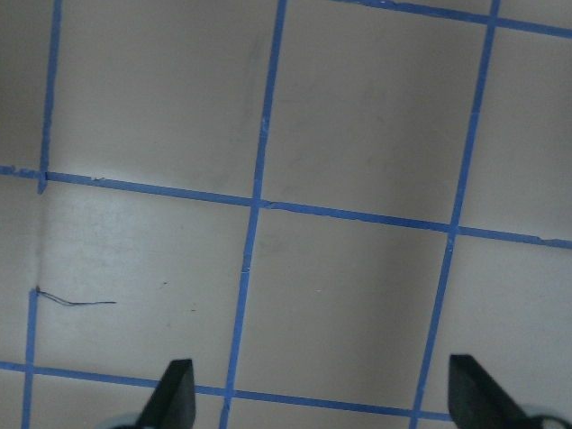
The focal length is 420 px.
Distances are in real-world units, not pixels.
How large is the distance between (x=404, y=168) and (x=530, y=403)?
347mm

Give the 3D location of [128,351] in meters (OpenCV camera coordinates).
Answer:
(-0.194, 0.169, 0.514)

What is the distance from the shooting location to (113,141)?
480 mm

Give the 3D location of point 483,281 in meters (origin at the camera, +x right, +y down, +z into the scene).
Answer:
(0.242, 0.082, 0.508)

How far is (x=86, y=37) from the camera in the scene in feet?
1.52

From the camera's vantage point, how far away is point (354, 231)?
49.8 cm

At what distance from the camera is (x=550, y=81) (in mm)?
477

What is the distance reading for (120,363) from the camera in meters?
0.52

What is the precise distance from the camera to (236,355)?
51.7 cm

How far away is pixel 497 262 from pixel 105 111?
49.7 centimetres

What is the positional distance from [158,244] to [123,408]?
0.709ft

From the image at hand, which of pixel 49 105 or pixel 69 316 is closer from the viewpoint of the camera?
pixel 49 105

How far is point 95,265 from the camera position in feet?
1.64

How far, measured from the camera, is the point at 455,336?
517mm

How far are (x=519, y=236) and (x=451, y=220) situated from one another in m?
0.09

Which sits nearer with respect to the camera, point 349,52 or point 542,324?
point 349,52

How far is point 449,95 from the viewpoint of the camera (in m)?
0.48

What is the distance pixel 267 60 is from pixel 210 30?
72 millimetres

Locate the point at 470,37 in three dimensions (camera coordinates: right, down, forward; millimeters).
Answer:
(210, -202, 469)

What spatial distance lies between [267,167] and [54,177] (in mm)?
248
